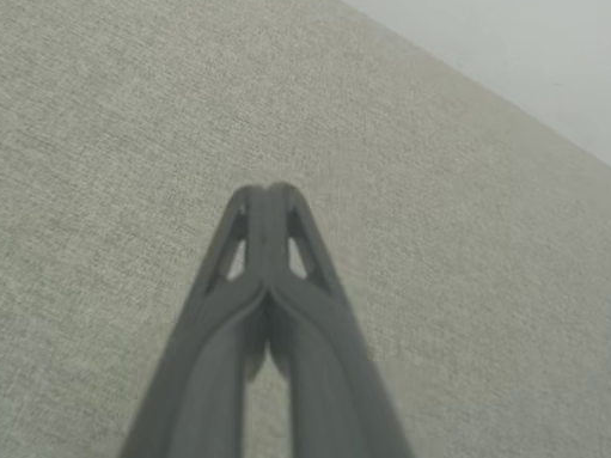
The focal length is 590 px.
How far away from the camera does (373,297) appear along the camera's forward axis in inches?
9.62

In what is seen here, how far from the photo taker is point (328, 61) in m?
0.35

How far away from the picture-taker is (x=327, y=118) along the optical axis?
30.3cm

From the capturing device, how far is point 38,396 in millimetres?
163

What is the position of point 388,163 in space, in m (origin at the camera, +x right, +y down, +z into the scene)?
(0.043, -0.035, 0.307)

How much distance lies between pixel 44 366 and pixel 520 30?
63.2cm

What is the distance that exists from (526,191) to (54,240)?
28.9cm

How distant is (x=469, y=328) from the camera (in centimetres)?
26.3

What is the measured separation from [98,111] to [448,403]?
0.18 m

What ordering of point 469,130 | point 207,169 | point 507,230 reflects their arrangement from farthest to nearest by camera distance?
point 469,130
point 507,230
point 207,169

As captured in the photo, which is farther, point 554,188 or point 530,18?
point 530,18

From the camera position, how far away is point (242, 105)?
0.27 meters

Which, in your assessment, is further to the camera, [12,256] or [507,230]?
[507,230]

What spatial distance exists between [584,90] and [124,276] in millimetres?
658

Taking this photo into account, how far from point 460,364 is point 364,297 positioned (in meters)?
0.05

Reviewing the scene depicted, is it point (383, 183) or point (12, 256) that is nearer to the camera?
point (12, 256)

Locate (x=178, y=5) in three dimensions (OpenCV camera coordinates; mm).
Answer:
(-68, -120, 300)

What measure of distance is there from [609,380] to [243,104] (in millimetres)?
222

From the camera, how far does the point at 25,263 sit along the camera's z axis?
0.18 metres

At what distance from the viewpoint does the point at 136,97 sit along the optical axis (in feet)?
0.79

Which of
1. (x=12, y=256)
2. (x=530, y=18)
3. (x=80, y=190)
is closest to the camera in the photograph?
(x=12, y=256)

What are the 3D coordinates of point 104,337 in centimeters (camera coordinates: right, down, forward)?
(-6.1, 3.3, 18.0)

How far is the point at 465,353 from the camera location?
0.830 ft
